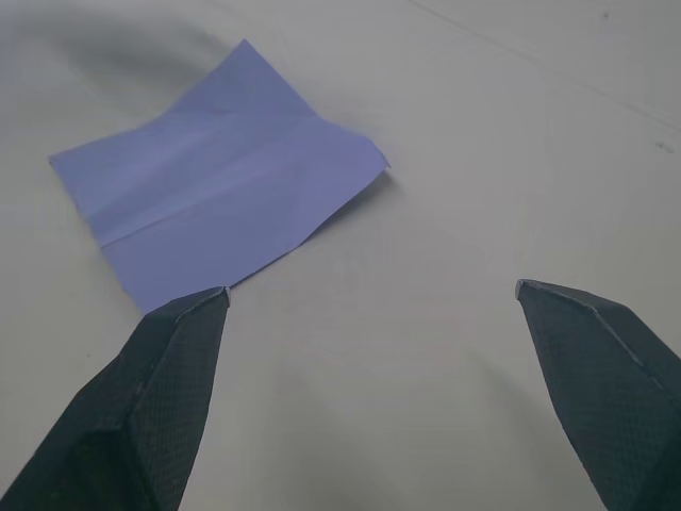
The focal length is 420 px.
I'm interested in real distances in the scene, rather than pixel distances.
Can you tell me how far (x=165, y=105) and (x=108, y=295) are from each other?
0.131 metres

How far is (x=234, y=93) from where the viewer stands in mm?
250

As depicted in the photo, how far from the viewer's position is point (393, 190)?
0.197 meters

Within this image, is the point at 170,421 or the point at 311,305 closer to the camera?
the point at 170,421

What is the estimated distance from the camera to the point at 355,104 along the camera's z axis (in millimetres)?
234

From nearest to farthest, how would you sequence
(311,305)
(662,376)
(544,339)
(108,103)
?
(662,376) → (544,339) → (311,305) → (108,103)

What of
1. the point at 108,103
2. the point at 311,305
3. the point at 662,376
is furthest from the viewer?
the point at 108,103

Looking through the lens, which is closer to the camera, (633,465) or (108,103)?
(633,465)

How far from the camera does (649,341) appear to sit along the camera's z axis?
6.6 centimetres

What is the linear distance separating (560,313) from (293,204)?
0.443 feet

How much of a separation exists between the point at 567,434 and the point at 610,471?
1.3cm

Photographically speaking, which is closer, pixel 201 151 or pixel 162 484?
pixel 162 484

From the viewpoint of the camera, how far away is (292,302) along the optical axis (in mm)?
165

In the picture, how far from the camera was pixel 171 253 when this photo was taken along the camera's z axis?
183 millimetres

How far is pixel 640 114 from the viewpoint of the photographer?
228mm

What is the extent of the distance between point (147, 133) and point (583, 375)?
0.782 ft

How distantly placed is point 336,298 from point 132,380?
10.9 centimetres

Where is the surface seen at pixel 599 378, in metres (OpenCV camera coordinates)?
(0.044, 0.022, 0.071)

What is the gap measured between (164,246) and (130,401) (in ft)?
0.454

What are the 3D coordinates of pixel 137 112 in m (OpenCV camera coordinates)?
(-0.121, -0.084, 0.248)

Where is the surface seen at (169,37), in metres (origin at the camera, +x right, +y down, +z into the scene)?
(-0.119, -0.150, 0.289)

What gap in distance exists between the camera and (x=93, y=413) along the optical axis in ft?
0.187

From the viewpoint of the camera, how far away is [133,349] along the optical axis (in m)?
0.066
